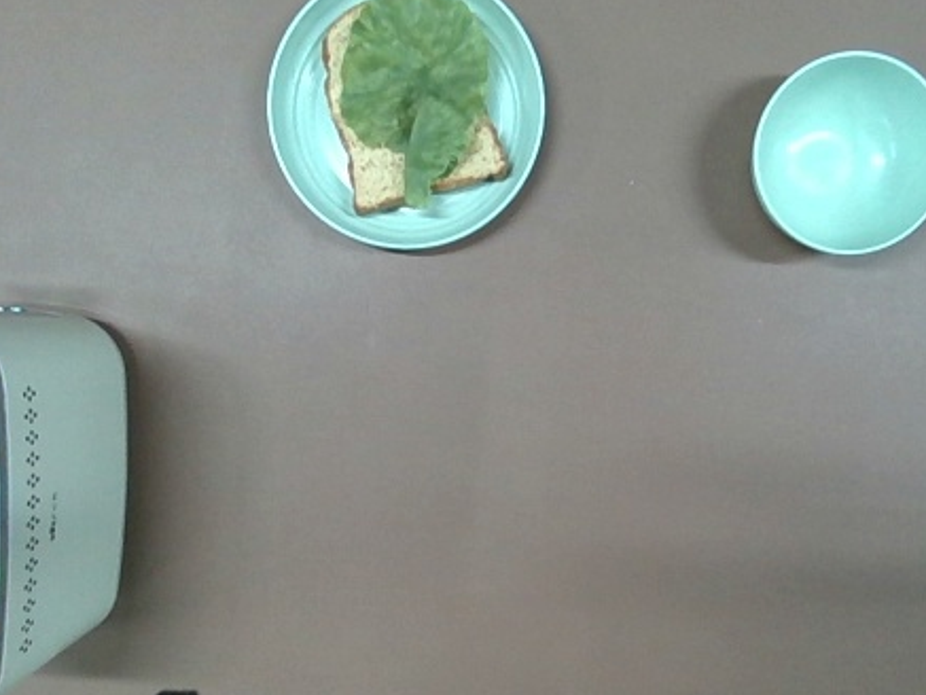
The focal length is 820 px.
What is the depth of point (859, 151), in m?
0.592
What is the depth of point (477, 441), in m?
0.638
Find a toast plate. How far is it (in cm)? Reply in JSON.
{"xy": [308, 147], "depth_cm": 59.9}
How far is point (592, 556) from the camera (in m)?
0.648
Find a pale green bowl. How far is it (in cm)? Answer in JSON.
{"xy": [855, 128], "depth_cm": 58.8}
